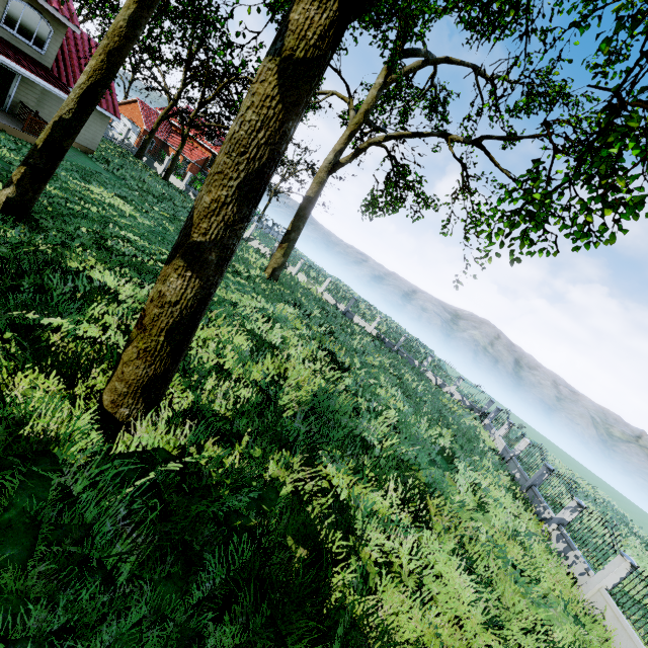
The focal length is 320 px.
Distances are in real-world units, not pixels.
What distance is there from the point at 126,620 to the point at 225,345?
7.30m

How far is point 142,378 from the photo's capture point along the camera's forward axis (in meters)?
5.44

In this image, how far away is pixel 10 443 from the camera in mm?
4578

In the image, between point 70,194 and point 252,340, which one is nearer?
point 252,340

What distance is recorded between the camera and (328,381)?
13477 mm

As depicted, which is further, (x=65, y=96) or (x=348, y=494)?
(x=65, y=96)

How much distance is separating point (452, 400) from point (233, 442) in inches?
969

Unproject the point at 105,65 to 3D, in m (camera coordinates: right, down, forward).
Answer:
(-6.09, -7.22, 9.05)

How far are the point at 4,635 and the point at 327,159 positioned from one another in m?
24.3

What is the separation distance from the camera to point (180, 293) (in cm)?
497

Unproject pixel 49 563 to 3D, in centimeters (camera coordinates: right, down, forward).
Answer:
(-314, 273, 370)

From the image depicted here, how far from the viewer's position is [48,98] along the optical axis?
1989 cm

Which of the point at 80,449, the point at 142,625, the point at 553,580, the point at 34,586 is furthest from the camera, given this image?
the point at 553,580

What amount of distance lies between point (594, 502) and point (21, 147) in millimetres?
45581

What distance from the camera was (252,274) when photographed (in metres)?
22.4

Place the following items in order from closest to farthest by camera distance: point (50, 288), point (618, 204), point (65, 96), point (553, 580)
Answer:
1. point (618, 204)
2. point (50, 288)
3. point (553, 580)
4. point (65, 96)

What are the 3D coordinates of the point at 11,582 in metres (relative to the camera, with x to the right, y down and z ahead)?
(-3.30, 2.73, 3.42)

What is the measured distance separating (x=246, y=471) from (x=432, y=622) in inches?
171

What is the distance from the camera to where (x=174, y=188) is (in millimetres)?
33281

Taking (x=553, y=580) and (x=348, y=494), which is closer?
(x=348, y=494)

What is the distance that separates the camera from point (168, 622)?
3.90 m

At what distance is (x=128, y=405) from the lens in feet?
18.4

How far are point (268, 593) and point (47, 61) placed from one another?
27012 mm
